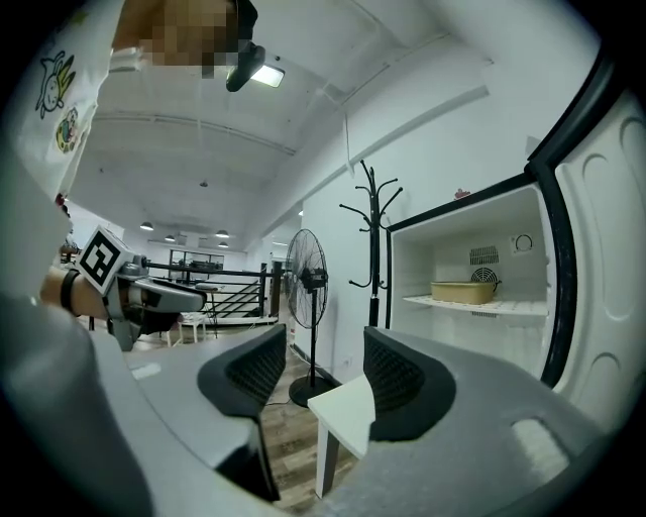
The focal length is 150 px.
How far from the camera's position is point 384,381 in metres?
0.068

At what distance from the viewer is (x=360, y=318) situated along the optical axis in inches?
42.20

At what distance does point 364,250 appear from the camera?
3.674 ft

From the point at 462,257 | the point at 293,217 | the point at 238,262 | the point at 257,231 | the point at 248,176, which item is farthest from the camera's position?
the point at 238,262

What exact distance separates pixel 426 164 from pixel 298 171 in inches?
80.35

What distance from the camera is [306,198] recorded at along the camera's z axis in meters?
2.066

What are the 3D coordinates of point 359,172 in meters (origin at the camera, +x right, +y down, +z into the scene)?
(0.327, -0.723, 1.237)

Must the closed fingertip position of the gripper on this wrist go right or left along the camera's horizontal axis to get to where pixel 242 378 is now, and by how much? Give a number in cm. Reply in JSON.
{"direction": "left", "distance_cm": 3.0}

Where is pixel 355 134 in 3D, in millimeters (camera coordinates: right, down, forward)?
(323, -1164, 1255)

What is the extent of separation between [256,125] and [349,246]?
251.6cm

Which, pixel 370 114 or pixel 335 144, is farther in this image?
pixel 335 144

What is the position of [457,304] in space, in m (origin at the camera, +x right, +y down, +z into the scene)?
(0.310, 0.116, 0.275)

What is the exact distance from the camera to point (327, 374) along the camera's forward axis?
1.289 m

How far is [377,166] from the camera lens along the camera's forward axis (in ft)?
3.593

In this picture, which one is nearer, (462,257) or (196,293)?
(196,293)

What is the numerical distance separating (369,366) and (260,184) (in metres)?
4.232

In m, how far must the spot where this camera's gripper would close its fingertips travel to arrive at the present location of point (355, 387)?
0.433

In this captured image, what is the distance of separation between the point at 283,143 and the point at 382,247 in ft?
8.885

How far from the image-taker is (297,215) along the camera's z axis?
2.637 metres

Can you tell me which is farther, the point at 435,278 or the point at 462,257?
the point at 435,278

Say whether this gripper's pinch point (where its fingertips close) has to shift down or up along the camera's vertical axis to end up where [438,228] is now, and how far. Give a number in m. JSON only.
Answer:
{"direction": "up", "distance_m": 0.118}

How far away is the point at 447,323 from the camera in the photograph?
399 millimetres

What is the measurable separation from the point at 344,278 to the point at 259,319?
2.233 metres

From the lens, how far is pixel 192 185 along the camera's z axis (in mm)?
3042

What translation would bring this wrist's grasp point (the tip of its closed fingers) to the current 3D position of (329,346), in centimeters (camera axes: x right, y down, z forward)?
(7.2, 82.9, 122.0)

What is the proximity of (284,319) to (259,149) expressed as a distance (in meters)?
3.294

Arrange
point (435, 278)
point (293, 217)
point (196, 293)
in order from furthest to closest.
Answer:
point (293, 217) > point (435, 278) > point (196, 293)
